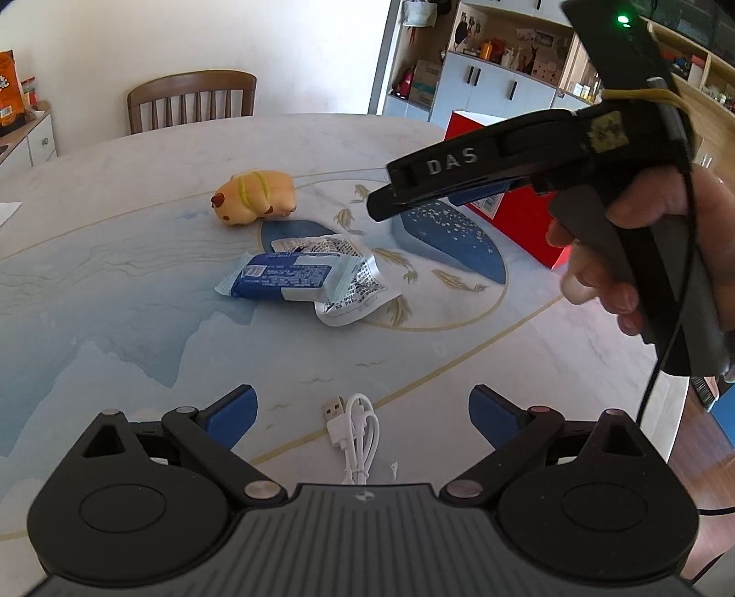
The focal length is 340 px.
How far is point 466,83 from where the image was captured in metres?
2.073

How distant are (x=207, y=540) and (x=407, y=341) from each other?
0.664ft

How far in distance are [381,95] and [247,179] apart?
312.3 cm

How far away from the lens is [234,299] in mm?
238

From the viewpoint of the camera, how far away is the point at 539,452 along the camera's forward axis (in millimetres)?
71

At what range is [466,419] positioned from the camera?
200 millimetres

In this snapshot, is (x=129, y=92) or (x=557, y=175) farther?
(x=129, y=92)

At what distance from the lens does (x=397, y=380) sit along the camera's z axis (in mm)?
213

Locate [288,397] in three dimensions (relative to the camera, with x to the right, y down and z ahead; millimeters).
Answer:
(-43, 51, 191)

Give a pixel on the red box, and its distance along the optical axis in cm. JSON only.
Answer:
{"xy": [500, 206], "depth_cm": 37.6}

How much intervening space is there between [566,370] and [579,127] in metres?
0.207

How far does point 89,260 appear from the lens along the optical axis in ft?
0.775

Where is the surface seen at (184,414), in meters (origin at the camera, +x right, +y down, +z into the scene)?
(-0.055, 0.032, 0.093)

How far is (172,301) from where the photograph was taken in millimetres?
225

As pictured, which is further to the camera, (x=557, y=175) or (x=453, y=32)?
(x=453, y=32)

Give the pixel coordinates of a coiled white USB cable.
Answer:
(356, 431)

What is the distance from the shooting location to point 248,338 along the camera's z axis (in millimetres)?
216

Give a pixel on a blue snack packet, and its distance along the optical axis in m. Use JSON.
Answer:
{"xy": [282, 275], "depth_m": 0.229}

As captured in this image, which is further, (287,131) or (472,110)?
(472,110)

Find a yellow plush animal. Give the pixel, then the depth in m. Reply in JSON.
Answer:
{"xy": [255, 197], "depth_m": 0.278}

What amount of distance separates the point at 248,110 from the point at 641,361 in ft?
4.095

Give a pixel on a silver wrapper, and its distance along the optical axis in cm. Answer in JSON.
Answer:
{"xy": [353, 284], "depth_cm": 23.9}
